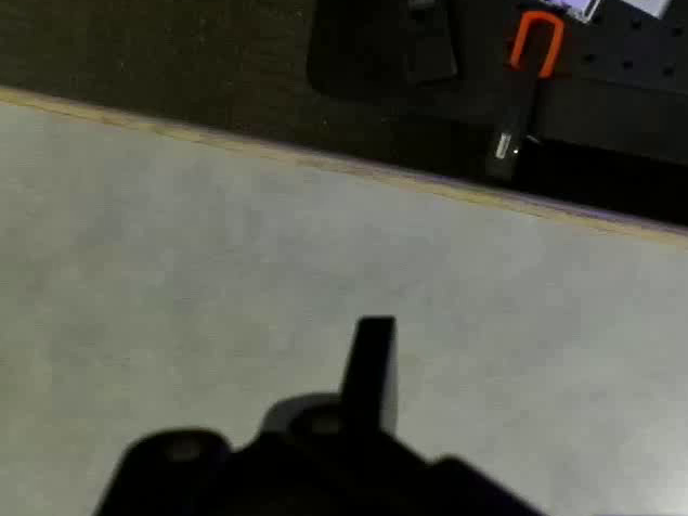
The camera is separated from the table @ 154,243 by 63.4 cm.
Relative to the camera, point 252,337 sits at a depth of 60.9 cm.
Comparing point 33,216 and point 325,103, the smaller distance from the camera belongs to point 33,216.
The depth at point 296,285 is 59.1 cm.
From the look of it, point 400,25 is 55.6 cm from the camera.
In this image, the depth of point 249,215 is roughly 59.8 cm.
Point 224,170 sits 60.2 cm from the camera.
